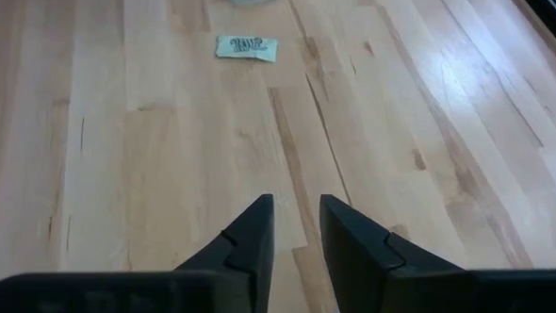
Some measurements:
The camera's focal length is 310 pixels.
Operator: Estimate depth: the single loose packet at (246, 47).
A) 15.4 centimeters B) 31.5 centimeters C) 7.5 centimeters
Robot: B) 31.5 centimeters
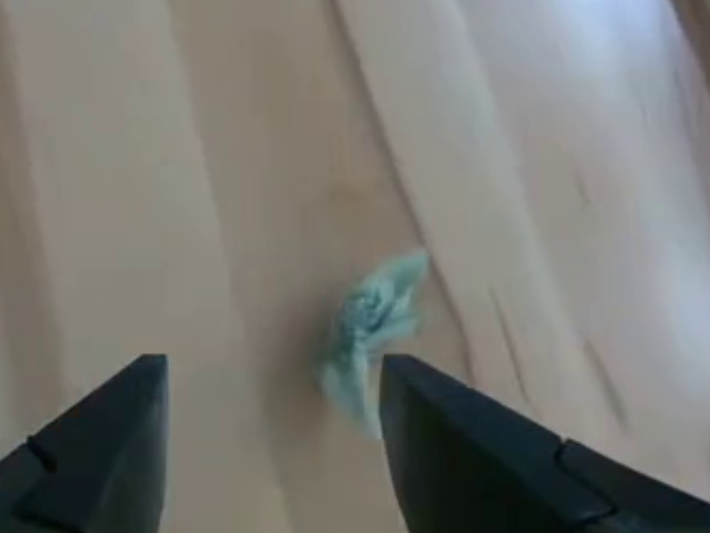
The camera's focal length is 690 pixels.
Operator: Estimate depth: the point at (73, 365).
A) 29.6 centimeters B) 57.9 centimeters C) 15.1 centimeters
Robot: C) 15.1 centimeters
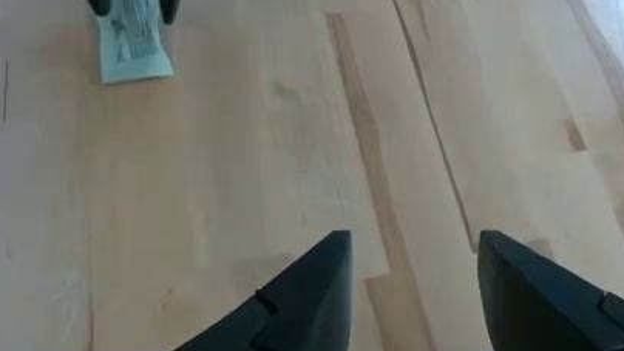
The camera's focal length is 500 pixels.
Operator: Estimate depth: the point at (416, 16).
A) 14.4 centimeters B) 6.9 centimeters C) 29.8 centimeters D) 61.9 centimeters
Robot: C) 29.8 centimeters
